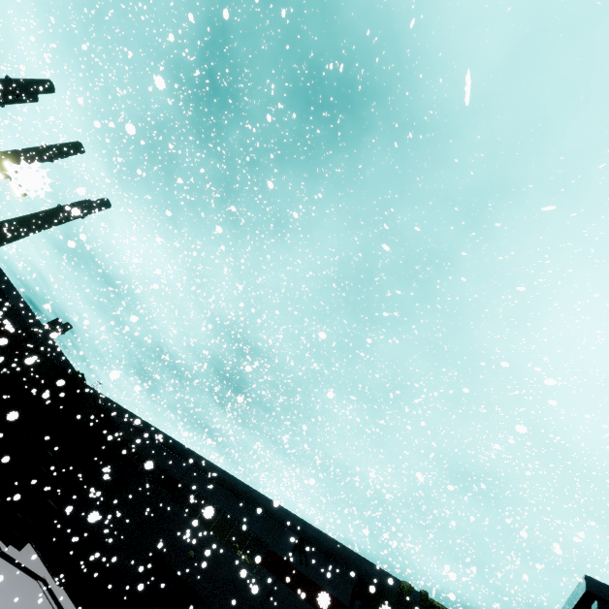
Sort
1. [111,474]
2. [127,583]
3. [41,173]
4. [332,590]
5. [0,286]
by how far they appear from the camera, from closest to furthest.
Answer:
[41,173] → [332,590] → [127,583] → [111,474] → [0,286]

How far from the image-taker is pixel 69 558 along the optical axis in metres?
21.9

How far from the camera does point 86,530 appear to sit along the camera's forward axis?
77.5 ft

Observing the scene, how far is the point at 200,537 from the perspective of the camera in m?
21.6

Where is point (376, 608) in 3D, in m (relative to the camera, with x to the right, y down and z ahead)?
(3.92, 16.61, 16.97)

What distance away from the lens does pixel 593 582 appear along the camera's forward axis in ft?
53.0

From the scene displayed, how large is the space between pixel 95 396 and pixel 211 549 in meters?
24.5

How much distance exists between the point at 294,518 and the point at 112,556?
12931 millimetres

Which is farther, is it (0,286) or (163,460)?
(0,286)

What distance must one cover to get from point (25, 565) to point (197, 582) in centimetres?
985

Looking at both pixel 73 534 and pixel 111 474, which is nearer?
pixel 73 534

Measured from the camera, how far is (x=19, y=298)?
105 ft

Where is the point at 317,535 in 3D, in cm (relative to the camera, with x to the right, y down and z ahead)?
(84, 1514, 2029)

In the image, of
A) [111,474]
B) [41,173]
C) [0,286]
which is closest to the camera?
[41,173]

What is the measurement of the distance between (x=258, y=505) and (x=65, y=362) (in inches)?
1163

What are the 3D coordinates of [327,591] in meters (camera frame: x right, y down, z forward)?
(1.31, 16.64, 18.02)

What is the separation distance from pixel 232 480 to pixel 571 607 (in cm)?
2200

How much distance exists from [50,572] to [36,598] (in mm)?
6452

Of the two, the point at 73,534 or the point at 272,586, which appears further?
the point at 73,534

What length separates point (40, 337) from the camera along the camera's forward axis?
34.1 metres

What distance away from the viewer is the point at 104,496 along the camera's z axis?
83.3 ft

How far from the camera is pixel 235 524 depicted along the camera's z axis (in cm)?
2205

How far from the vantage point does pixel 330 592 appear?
18.0m
